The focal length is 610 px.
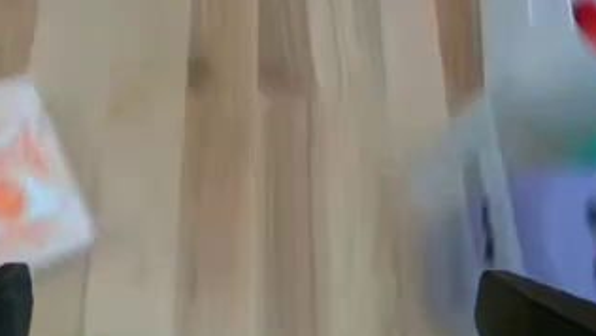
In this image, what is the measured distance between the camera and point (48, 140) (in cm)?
28.7

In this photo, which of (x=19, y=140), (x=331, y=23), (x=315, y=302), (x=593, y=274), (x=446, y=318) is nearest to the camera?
(x=19, y=140)

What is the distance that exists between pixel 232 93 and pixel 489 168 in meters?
0.146

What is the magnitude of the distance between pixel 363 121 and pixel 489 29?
0.121 metres

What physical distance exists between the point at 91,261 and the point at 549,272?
0.706ft

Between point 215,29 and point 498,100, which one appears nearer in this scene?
point 215,29

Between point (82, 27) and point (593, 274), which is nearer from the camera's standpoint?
point (593, 274)

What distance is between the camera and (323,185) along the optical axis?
364mm

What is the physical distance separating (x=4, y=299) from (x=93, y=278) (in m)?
0.213

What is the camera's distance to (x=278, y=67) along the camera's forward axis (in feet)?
1.259

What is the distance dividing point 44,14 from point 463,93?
0.276 m

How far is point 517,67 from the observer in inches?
15.92

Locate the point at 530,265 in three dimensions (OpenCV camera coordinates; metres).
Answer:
(0.105, 0.045, 0.300)

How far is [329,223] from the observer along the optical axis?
1.171 feet

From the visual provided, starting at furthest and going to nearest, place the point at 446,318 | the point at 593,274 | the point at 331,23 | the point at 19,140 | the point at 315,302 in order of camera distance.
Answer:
the point at 331,23 → the point at 446,318 → the point at 315,302 → the point at 593,274 → the point at 19,140

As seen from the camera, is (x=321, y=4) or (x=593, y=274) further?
(x=321, y=4)

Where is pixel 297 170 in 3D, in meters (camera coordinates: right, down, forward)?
(-0.002, 0.002, 0.361)

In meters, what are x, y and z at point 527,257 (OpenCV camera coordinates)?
(0.104, 0.042, 0.301)

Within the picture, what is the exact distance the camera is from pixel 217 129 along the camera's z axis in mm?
350

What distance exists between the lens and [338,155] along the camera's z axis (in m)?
0.377

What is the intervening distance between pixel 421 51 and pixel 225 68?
0.475ft

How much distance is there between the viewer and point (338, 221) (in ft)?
1.180

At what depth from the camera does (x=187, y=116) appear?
0.345 meters
